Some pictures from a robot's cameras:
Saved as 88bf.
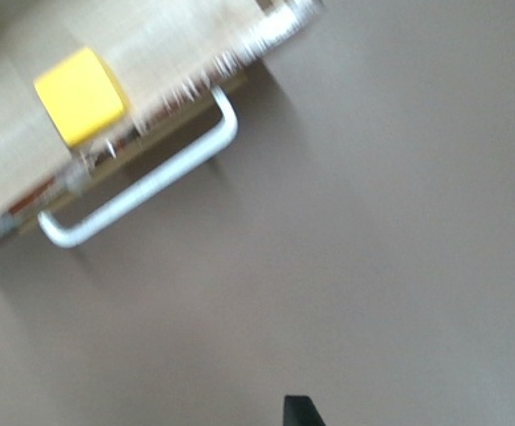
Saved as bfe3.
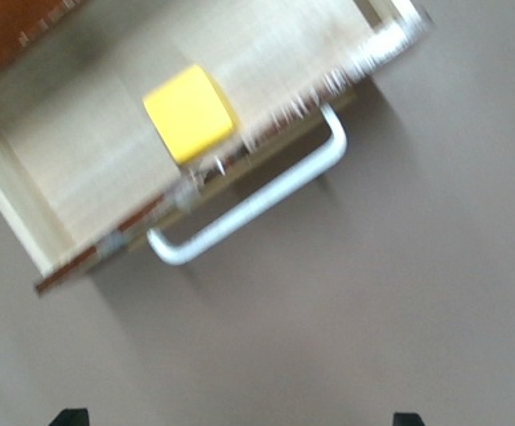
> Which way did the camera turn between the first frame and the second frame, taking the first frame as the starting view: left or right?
left
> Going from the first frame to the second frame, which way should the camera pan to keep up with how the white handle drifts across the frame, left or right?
right
